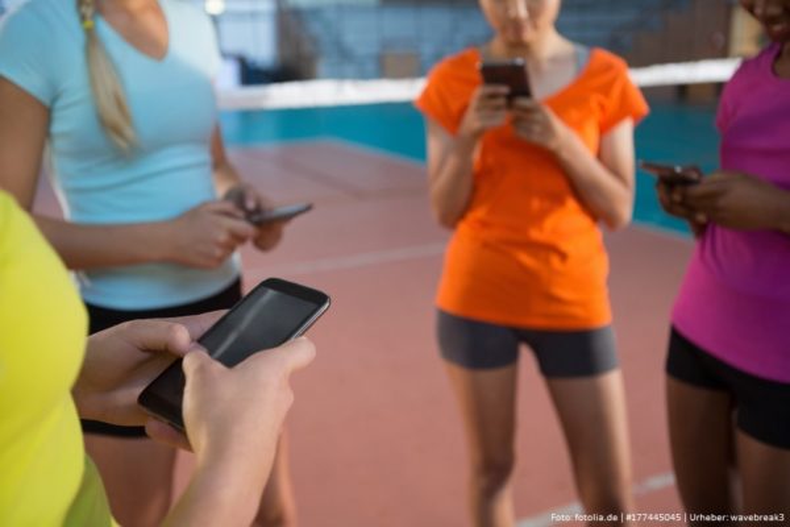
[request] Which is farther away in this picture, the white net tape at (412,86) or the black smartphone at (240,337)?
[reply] The white net tape
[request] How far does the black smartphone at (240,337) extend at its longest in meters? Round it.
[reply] 0.1 m
